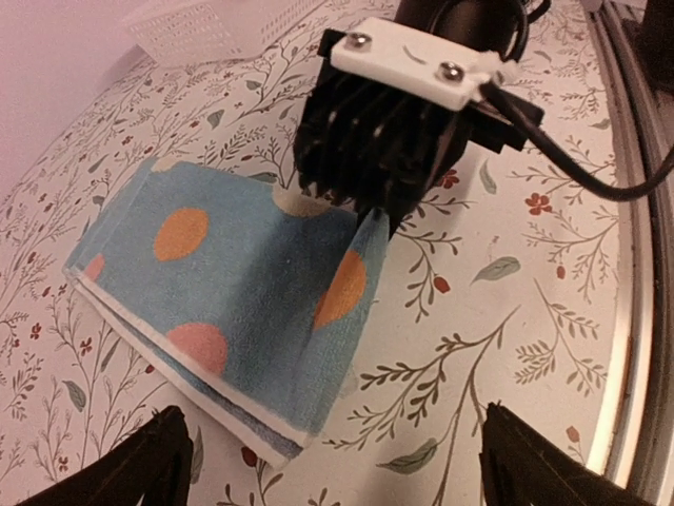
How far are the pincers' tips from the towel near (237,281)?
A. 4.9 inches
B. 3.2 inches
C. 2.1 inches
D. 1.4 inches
A

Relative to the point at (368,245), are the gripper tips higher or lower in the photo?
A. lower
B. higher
A

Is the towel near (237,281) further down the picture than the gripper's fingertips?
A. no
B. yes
A

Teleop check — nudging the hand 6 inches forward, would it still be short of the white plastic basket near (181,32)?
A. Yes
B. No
A

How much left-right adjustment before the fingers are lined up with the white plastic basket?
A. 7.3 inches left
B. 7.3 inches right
A

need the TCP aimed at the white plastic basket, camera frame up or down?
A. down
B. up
B

